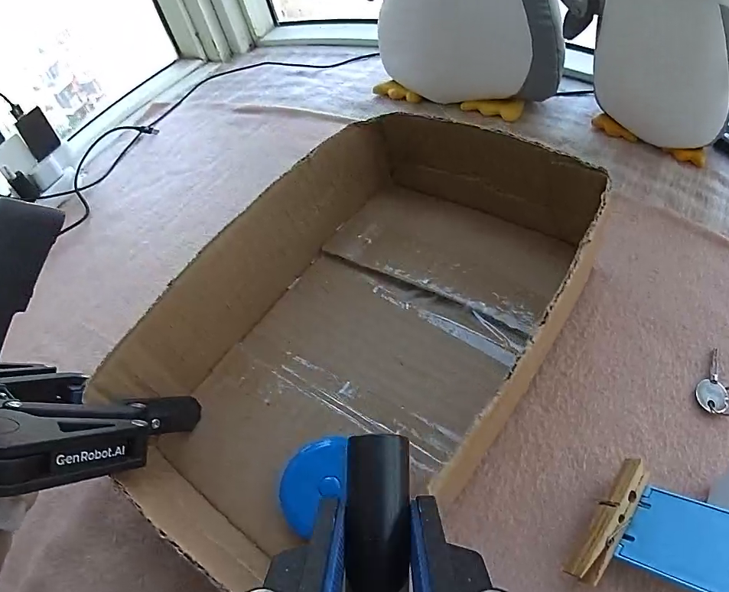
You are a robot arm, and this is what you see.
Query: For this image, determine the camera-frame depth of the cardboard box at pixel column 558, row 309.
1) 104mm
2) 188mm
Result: 2
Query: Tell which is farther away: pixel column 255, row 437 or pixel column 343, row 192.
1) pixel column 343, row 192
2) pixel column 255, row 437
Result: 1
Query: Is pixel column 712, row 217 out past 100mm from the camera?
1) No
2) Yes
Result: 2
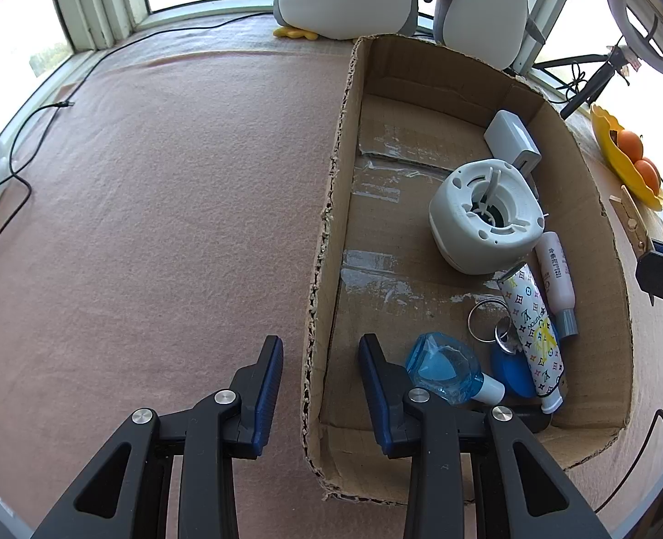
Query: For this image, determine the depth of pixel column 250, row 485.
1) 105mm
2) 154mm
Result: 1
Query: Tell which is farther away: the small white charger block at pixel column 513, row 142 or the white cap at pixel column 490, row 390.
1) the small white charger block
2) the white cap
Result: 1
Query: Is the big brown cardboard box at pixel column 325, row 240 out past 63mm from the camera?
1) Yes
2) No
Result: 1
